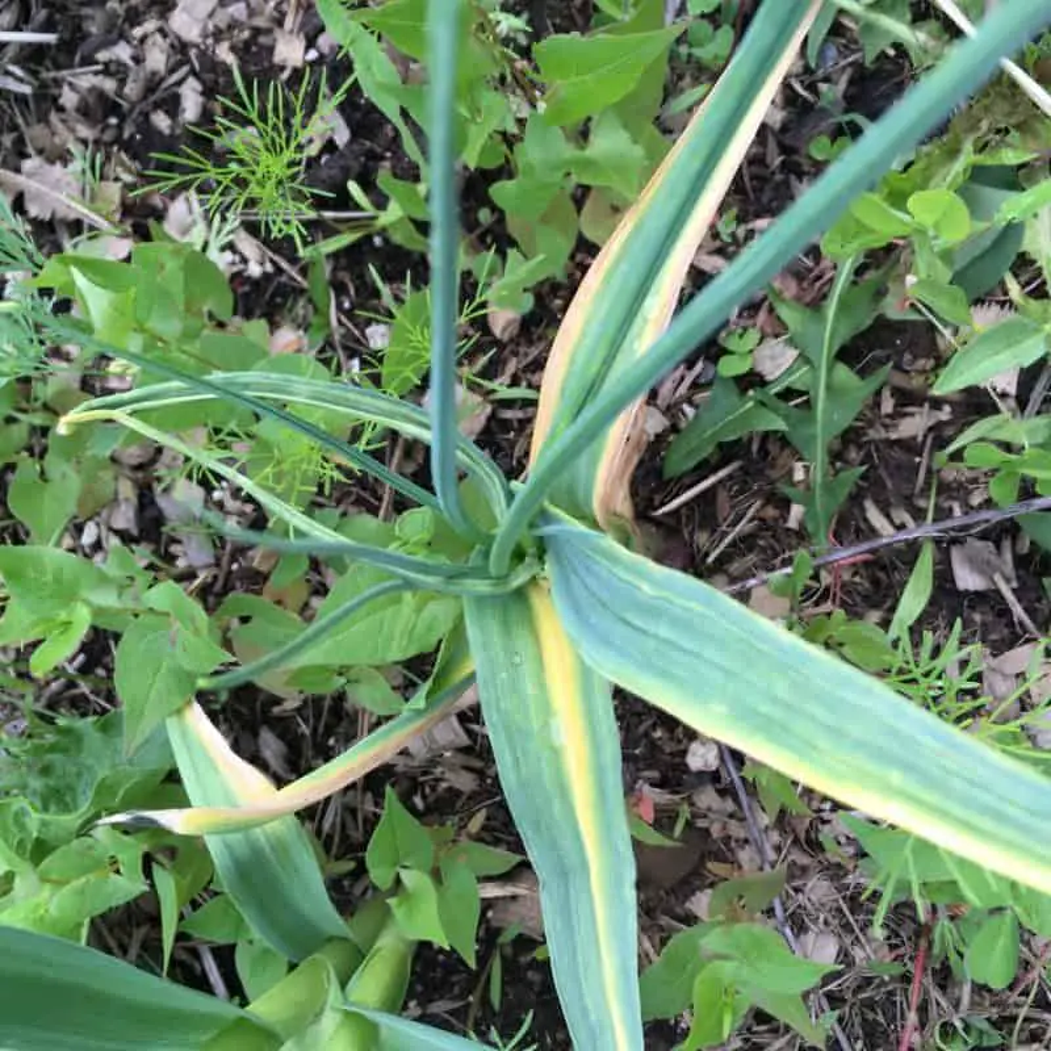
**Question:** Guess how far the yellow striped leaf located at <306, 783> is from the lens.
(A) 56.6 cm (B) 220.5 cm (C) 111.7 cm
**Answer:** A

**Question:** Could you tell me how long the small stick located at <698, 489> is in the real world?
(A) 8.4 cm (B) 30.2 cm (C) 15.9 cm (D) 4.4 cm
**Answer:** D

**Question:** The small stick located at <698, 489> — how wide is it in reality? (Unit: cm)
**Answer:** 0.4 cm

